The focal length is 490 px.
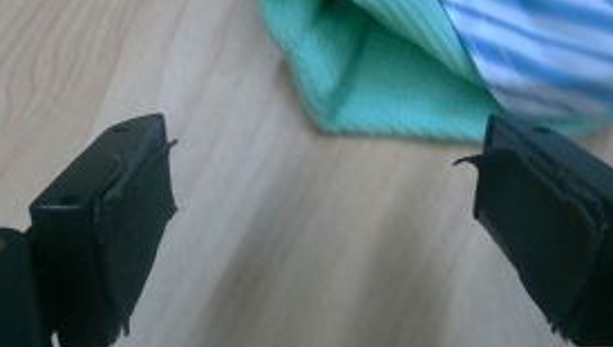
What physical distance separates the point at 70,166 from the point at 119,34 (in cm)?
9.1

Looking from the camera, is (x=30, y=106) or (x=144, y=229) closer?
(x=144, y=229)

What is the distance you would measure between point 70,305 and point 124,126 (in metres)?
0.036

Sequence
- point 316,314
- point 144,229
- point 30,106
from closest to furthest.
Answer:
1. point 144,229
2. point 316,314
3. point 30,106

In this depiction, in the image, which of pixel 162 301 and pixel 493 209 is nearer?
pixel 493 209

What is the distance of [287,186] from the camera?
0.436 feet

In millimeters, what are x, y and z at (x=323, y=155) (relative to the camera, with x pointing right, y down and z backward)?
(5, -5, -136)

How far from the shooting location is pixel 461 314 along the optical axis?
0.119 meters

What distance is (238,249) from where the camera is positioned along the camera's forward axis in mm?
126

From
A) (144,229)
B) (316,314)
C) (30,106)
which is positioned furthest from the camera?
(30,106)

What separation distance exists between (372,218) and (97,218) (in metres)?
0.076

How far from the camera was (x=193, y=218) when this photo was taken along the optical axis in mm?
130

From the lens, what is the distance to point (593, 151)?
0.135 metres

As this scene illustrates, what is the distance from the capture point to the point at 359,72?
0.142 m

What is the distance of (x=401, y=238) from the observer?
4.98 inches

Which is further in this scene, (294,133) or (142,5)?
(142,5)

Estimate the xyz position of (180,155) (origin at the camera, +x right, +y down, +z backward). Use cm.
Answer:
(-3.6, -0.5, -13.8)

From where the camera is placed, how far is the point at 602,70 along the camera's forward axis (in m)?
0.120

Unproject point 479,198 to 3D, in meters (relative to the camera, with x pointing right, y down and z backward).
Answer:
(0.036, 0.005, -0.103)

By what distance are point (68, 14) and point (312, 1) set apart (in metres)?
0.086

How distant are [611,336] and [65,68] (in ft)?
0.511

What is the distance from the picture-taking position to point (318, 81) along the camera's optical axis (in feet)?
0.438

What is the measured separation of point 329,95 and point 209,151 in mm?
38
